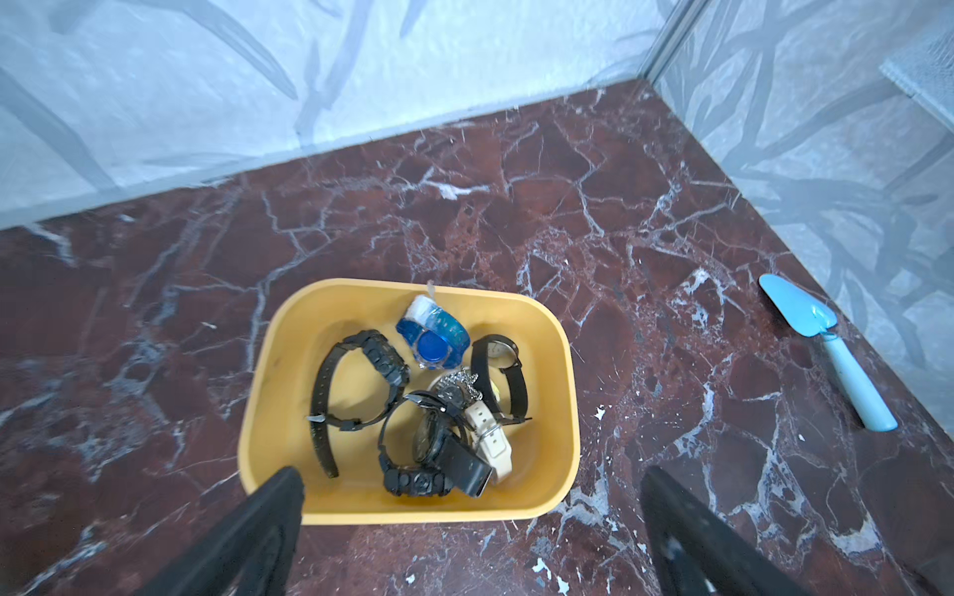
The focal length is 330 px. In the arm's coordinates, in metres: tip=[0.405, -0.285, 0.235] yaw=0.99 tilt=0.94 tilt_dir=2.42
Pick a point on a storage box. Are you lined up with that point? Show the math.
Storage box: at (413, 508)
Spot straight below the gripper: (432, 476)
Offset right in the picture: about -0.013 m
Offset up in the picture: about -0.019 m
Picture right, in the arm's axes = (cos(yaw), sin(yaw)) = (cos(0.99), sin(0.99)) = (0.549, 0.836)
Picture up, in the arm's axes = (-sin(yaw), cos(yaw)) = (-0.836, 0.549)
Move = offset right * picture right + offset up * picture up = -0.013 * (0.549, 0.836) + (-0.019) * (-0.836, 0.549) = (0.009, -0.021) m
Target = tip + move = (0.405, -0.285) + (0.009, -0.021) = (0.414, -0.306) m
Distance to move = sqrt(0.009^2 + (-0.021)^2) = 0.023 m
Lined up (within 0.02 m)? 0.023 >= 0.02, so no
